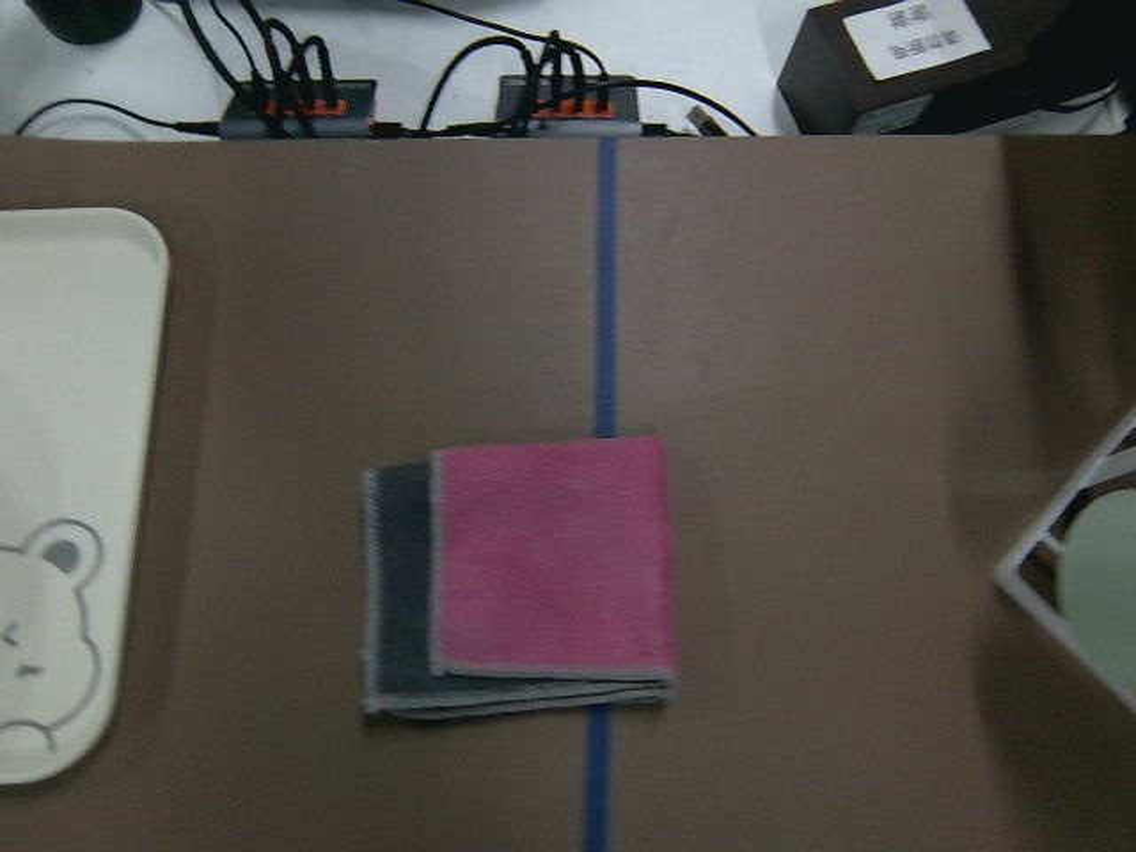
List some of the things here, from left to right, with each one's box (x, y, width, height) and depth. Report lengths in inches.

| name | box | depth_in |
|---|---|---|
| white plastic tray | [0, 209, 169, 576] | 15.8 |
| black box | [218, 80, 158, 60] | 20.5 |
| pink and gray cloth | [362, 437, 314, 282] | 14.3 |
| black box | [495, 75, 144, 47] | 20.9 |
| black box | [777, 0, 290, 133] | 20.8 |
| white plastic tray | [996, 408, 140, 304] | 15.5 |

